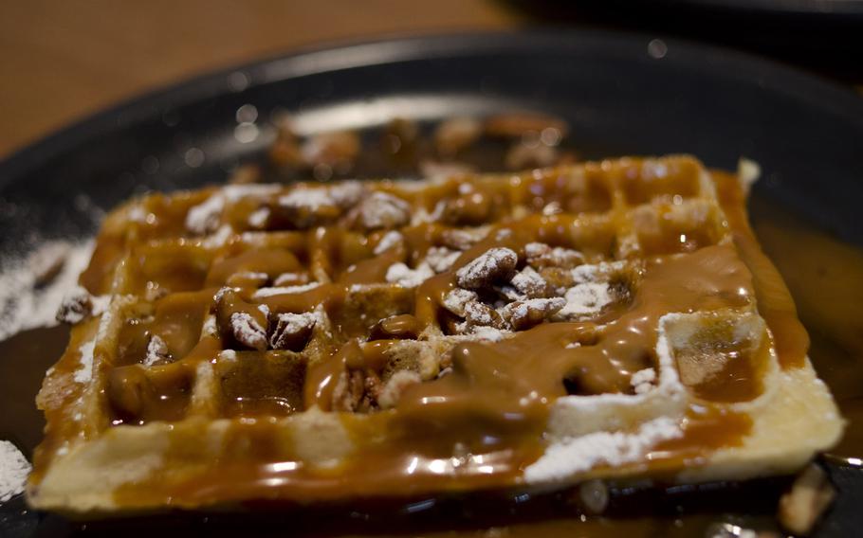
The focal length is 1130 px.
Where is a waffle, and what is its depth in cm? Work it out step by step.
Location: (426, 344)
Opposite edges: (50, 372), (796, 321)
Apparent size = sqrt((796 - 50)^2 + (372 - 321)^2) = 748 px
Actual size ≈ 15.4 cm
Distance from the camera = focal length * actual size / apparent size = 1130 * 15.4 / 748 = 23.3 cm
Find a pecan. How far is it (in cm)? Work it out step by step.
Location: (531, 312)
Opposite edges: (504, 318), (565, 303)
Apparent size = sqrt((565 - 504)^2 + (318 - 303)^2) = 63 px
Actual size ≈ 1.3 cm
Distance from the camera = focal length * actual size / apparent size = 1130 * 1.3 / 63 = 23.3 cm
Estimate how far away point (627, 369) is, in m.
0.224
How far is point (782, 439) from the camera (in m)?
0.218
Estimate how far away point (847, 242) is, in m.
0.285
